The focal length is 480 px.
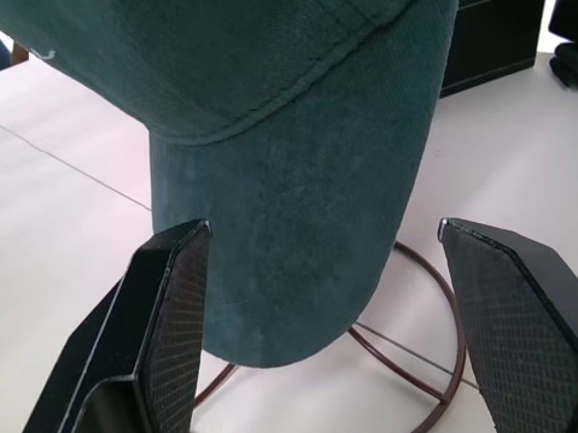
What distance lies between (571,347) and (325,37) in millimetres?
68

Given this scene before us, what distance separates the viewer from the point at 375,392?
218mm

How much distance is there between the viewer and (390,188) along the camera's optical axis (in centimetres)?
12.4

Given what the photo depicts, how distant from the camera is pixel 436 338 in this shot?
0.239m

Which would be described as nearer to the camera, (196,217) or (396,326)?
(196,217)

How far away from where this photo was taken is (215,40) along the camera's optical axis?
0.298ft

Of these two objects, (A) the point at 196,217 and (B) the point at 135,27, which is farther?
(A) the point at 196,217

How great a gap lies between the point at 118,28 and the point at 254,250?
0.217 feet

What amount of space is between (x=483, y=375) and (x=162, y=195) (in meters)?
0.098

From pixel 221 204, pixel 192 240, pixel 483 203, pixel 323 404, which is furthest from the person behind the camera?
pixel 483 203

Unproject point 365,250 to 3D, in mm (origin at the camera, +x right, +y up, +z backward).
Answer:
(20, -9, -132)

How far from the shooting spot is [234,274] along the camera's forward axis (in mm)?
134

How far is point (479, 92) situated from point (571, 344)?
1.436 feet

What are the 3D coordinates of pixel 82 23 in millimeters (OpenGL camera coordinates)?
(-40, 38, -89)

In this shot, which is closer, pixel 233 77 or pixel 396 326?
pixel 233 77

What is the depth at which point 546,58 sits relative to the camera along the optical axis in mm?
486

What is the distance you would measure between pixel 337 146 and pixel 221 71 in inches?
1.31

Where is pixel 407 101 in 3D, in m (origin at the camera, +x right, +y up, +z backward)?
(0.027, 0.026, -0.111)

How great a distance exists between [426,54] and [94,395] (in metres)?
0.092

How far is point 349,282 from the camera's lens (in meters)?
0.136

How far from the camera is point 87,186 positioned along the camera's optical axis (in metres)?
0.389

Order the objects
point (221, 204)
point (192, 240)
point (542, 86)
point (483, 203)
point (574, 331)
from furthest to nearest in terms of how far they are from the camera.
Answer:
point (542, 86)
point (483, 203)
point (221, 204)
point (192, 240)
point (574, 331)

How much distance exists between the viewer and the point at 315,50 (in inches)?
3.84
